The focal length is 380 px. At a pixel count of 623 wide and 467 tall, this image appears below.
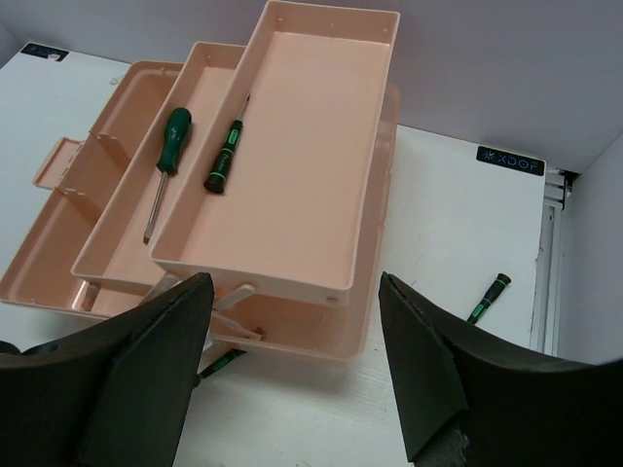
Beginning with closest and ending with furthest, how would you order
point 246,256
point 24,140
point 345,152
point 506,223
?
point 246,256 → point 345,152 → point 506,223 → point 24,140

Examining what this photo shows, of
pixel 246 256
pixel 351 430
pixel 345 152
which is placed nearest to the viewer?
pixel 246 256

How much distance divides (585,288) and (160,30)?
815mm

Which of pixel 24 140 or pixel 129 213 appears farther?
pixel 24 140

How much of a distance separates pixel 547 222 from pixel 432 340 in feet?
2.075

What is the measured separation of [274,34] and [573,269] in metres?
0.545

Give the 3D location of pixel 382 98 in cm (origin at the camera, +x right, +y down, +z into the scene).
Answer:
(7.8, -15.7, 42.4)

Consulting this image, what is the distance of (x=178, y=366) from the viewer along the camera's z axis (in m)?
0.112

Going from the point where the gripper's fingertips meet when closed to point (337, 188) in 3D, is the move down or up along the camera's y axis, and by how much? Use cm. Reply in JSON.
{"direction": "up", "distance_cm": 6.8}

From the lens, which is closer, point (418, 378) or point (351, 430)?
point (418, 378)

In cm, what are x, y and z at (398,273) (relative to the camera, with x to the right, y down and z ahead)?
(12.7, 5.1, 55.9)

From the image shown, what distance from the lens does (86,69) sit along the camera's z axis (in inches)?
31.34

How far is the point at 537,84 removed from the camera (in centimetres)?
53.3

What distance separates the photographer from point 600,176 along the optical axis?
1.867ft

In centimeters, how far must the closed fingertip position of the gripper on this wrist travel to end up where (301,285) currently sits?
16.2

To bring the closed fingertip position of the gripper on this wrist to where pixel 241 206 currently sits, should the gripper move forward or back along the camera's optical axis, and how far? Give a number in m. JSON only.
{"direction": "forward", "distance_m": 0.237}

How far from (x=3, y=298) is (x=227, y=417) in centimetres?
30.0

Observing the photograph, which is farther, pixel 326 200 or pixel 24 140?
pixel 24 140

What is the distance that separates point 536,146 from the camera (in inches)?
24.50

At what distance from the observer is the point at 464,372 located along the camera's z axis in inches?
2.71

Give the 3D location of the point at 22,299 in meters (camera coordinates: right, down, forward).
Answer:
(-0.349, 0.072, 0.455)

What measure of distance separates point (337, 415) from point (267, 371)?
106 millimetres

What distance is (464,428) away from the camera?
69mm

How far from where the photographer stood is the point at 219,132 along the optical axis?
1.346ft

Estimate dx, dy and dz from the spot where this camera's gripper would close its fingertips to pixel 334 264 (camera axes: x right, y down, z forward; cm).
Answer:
(2.7, 0.6, 19.9)

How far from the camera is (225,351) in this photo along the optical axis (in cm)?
50.6

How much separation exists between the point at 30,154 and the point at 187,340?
2.534 ft
